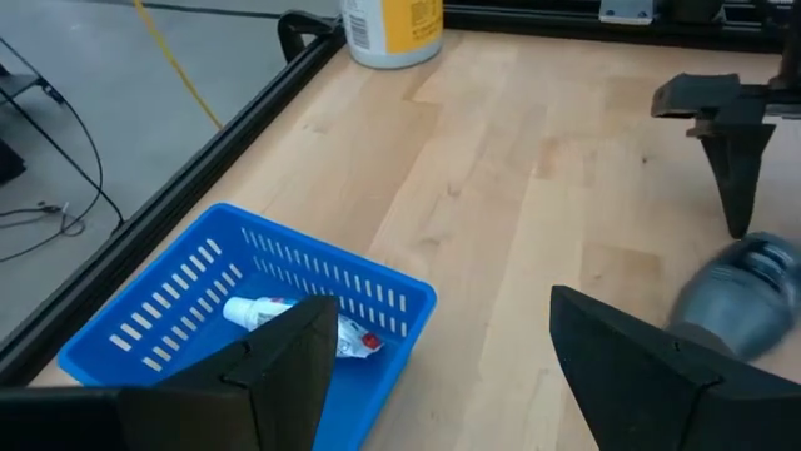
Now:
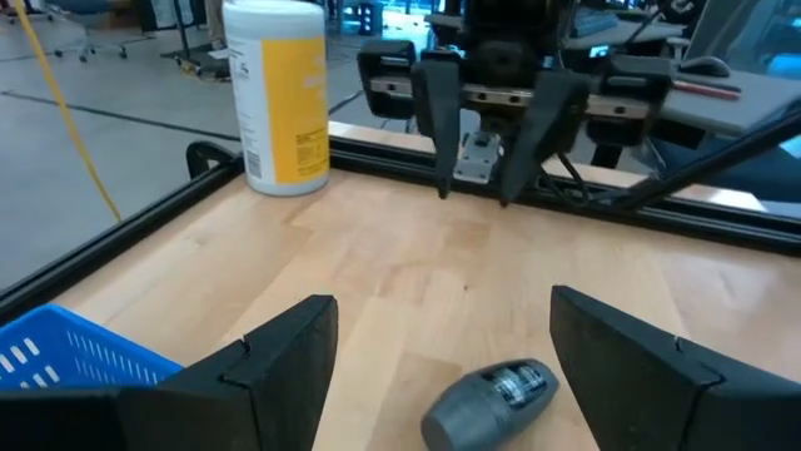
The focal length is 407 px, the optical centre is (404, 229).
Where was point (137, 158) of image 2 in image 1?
[206, 52]
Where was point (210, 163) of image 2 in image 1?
[305, 38]
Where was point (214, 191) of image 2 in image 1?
[317, 71]
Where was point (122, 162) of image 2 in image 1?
[194, 58]
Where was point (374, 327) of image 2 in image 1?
[543, 214]
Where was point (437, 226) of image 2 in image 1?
[589, 86]
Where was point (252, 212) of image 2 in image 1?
[365, 91]
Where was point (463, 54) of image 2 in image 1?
out of view
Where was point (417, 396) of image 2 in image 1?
[613, 292]
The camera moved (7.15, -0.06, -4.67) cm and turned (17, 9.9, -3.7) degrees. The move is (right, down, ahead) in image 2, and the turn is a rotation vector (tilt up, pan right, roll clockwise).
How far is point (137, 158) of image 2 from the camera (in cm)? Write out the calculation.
Same point in image 1: (206, 52)
Lens distortion: small
Corrected for the turn = (206, 52) rotated by (-17, -9.9, 3.7) degrees = (141, 158)
Shift in x = 141 - 137 = 4 px, too small to triangulate
Depth ≈ 250.9 cm
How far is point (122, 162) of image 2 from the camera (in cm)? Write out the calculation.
Same point in image 1: (194, 58)
Lens distortion: small
Corrected for the turn = (194, 58) rotated by (-17, -9.9, 3.7) degrees = (127, 162)
Shift in x = 127 - 122 = 5 px, too small to triangulate
Depth ≈ 244.6 cm
